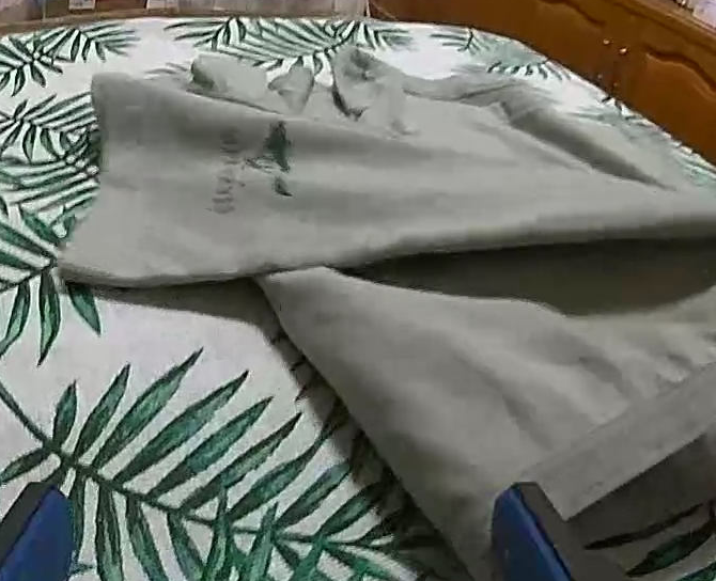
the point at x=209, y=375 camera range - 6.7 inches.
the point at x=283, y=513 vs the point at x=13, y=313 closest - The point at x=283, y=513.
the point at x=79, y=245 z-depth - 7.9 inches.
lens-to-point at x=556, y=443 distance - 5.7 inches.
